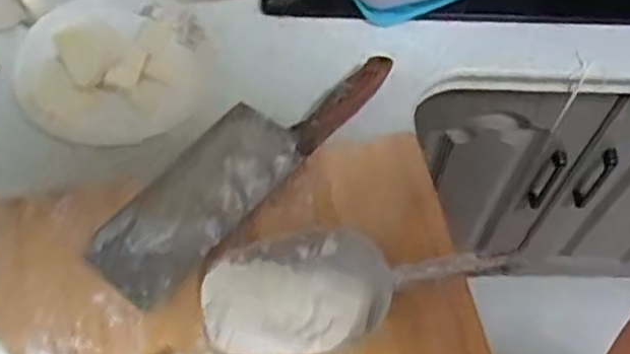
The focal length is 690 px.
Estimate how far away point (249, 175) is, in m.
0.600
